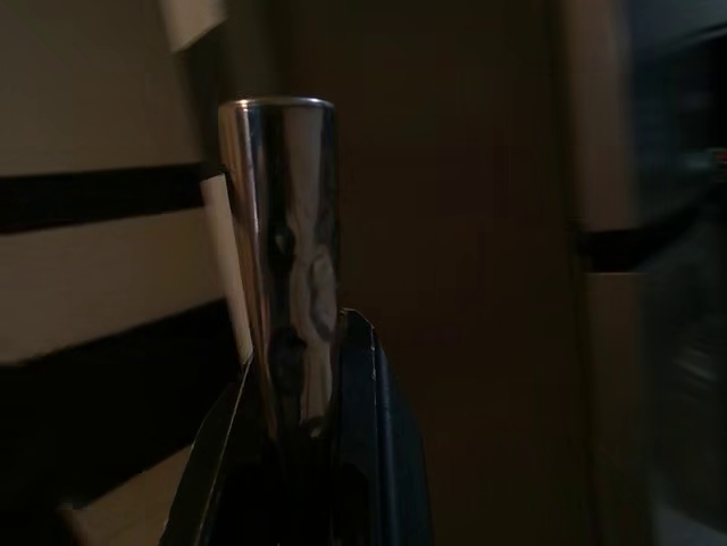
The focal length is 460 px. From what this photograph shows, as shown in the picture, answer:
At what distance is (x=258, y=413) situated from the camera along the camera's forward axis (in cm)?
7.1

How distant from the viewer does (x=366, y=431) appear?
67 millimetres

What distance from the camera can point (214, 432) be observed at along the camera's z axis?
0.230 ft

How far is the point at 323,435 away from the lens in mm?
68

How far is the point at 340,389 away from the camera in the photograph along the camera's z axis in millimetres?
71

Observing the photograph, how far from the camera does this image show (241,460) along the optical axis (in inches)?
2.63

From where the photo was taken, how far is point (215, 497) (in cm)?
6.2
